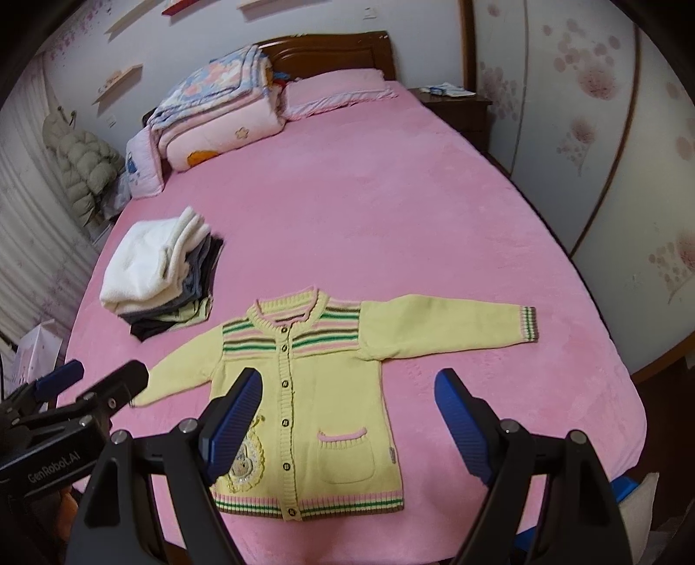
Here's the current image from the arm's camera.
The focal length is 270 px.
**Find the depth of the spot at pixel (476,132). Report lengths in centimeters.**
approx. 139.0cm

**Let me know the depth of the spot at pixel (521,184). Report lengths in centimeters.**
approx. 129.6cm

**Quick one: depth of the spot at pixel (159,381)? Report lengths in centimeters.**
approx. 45.5cm

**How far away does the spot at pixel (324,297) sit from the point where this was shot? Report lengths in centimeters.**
approx. 50.1cm

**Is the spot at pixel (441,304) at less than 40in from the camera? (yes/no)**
yes

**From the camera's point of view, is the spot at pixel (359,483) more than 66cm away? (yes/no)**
no

